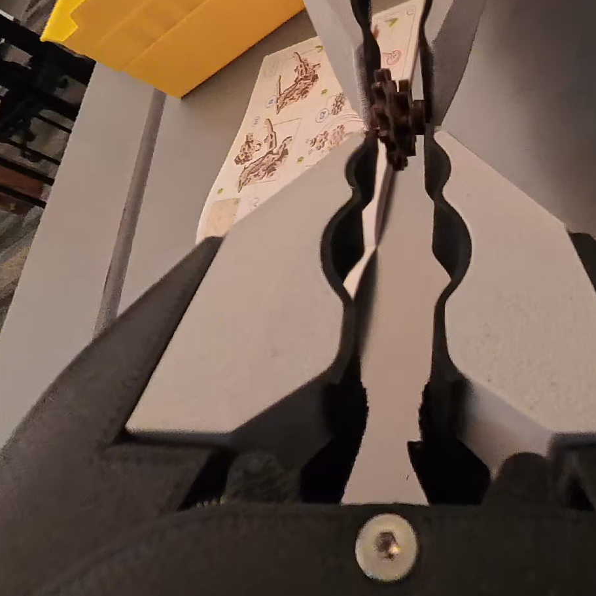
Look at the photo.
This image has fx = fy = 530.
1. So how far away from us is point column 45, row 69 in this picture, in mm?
2163 millimetres
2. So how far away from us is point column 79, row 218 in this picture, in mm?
497 millimetres
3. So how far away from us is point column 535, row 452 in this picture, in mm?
65 millimetres
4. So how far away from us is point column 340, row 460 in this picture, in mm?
220 millimetres
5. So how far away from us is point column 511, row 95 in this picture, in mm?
206 millimetres
